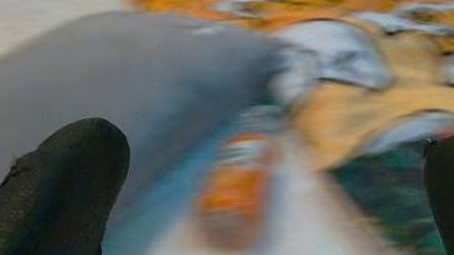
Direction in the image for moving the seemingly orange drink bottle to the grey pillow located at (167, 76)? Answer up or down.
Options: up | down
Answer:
up
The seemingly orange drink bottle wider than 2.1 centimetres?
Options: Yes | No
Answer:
Yes
